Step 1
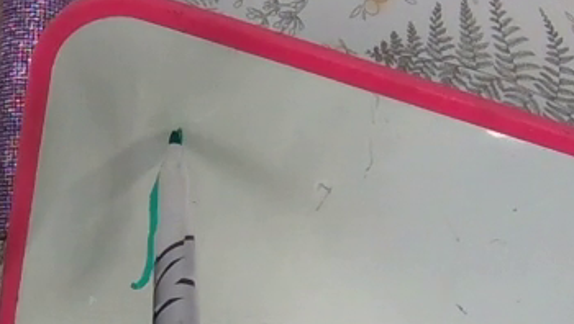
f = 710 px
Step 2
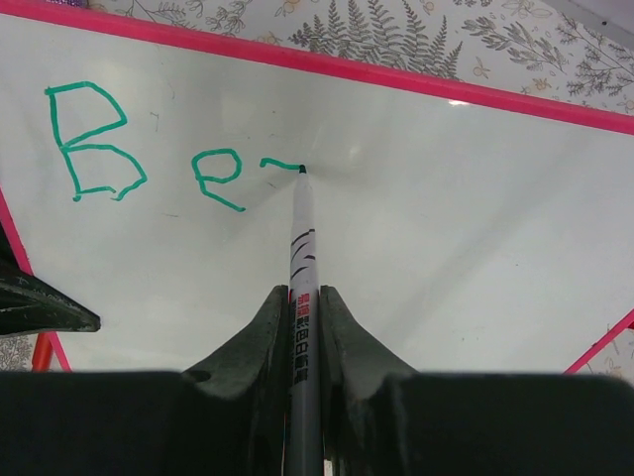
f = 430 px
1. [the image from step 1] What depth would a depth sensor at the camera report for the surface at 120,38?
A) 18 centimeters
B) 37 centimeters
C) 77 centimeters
A
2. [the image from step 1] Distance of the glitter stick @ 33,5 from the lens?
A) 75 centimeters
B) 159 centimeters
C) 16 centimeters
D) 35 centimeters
D
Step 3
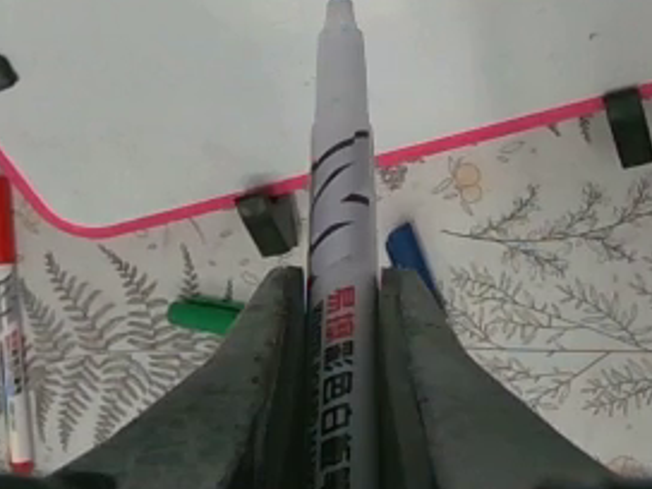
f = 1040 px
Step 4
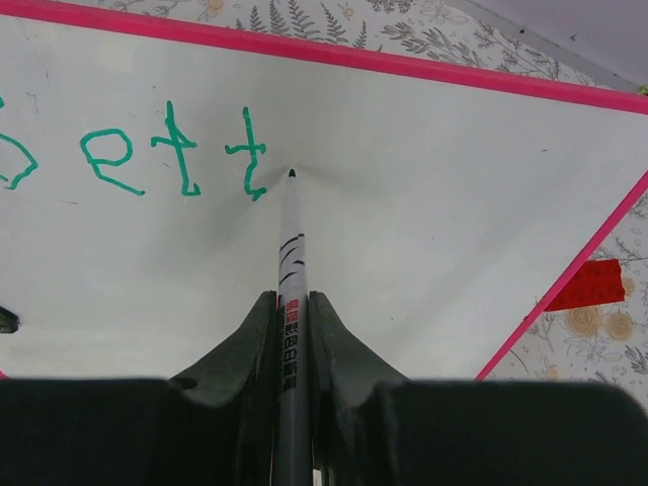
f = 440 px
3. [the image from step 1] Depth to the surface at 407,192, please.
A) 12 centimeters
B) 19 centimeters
B
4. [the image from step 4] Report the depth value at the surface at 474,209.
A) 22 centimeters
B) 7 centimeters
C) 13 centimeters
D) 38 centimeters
A
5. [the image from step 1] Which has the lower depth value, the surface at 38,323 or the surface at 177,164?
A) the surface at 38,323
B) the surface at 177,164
B
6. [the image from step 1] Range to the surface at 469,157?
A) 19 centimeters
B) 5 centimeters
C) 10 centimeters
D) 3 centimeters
A
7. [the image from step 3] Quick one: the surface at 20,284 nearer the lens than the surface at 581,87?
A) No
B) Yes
A
